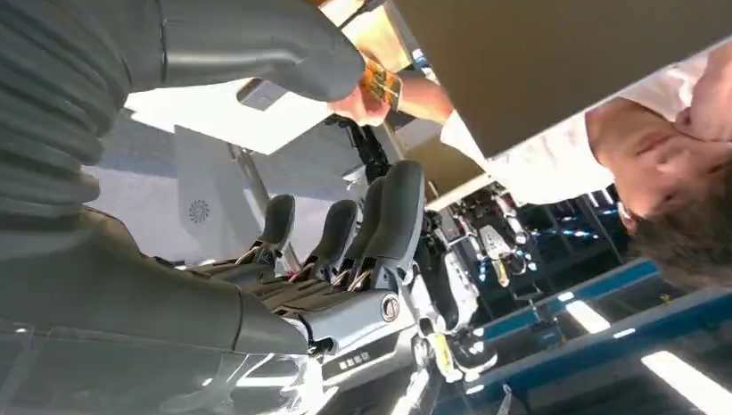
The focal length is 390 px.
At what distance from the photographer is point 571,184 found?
747 mm

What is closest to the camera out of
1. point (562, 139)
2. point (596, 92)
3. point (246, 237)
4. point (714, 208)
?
point (596, 92)

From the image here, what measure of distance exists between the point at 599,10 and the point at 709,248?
38.8 centimetres

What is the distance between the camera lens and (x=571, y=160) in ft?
2.35

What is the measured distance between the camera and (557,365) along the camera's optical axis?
371.4cm

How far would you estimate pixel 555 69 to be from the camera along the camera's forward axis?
27.4cm

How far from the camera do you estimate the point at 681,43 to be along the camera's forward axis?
246 mm

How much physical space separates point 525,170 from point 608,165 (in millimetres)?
159

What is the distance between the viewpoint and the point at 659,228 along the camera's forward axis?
535 mm

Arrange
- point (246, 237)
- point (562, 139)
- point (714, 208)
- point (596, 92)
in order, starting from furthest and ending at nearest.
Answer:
point (246, 237) > point (562, 139) > point (714, 208) > point (596, 92)

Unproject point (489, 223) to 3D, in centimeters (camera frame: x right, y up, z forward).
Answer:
(133.9, -17.4, 417.0)

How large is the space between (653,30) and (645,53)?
0.02 meters

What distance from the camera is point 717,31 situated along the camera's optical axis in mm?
241

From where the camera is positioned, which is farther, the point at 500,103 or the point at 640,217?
the point at 640,217

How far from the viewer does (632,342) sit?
352.0 cm

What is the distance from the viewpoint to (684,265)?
51.9cm

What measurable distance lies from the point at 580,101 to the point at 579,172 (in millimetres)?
530

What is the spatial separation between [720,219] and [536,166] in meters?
0.32

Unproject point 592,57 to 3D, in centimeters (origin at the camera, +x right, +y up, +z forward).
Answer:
(15.7, 10.4, 26.6)

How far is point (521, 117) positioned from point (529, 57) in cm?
4.9

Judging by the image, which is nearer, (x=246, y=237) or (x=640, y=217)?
(x=640, y=217)

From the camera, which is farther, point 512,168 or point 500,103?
point 512,168

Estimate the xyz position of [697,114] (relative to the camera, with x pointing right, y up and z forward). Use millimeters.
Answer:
(436, 122, 506)
